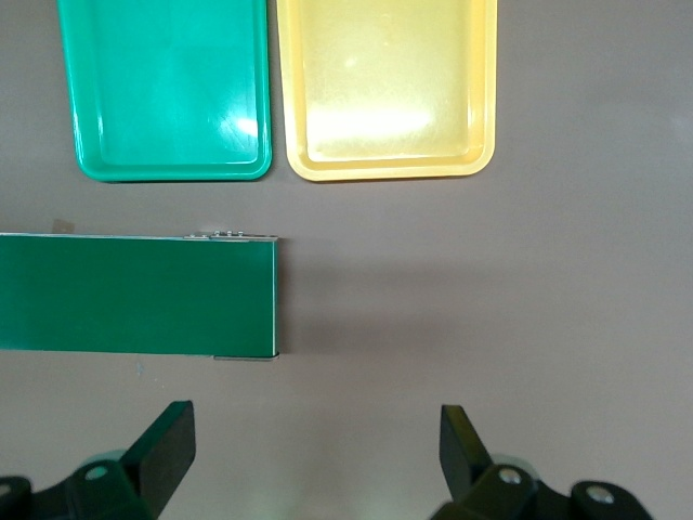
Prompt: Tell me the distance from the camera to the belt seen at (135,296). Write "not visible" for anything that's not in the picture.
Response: 52 cm.

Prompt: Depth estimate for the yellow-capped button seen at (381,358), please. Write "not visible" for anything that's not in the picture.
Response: not visible

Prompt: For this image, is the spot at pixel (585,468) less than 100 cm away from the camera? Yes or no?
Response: Yes.

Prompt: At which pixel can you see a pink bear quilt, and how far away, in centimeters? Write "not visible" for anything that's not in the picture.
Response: not visible

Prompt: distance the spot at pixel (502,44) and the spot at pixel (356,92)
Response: 20 cm.

